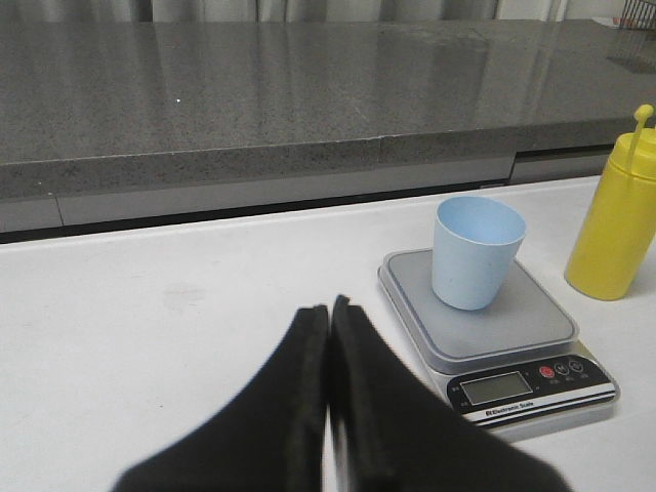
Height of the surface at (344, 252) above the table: 0.0 cm.
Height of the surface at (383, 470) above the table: 28.7 cm.
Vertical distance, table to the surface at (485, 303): 4.3 cm.
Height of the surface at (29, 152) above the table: 9.7 cm.
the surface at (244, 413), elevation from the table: 28.0 cm.
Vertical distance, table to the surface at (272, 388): 27.6 cm.
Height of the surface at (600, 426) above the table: 0.0 cm.
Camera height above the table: 34.4 cm.
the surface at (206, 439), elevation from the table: 28.3 cm.
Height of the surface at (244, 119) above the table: 9.6 cm.
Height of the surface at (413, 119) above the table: 9.6 cm.
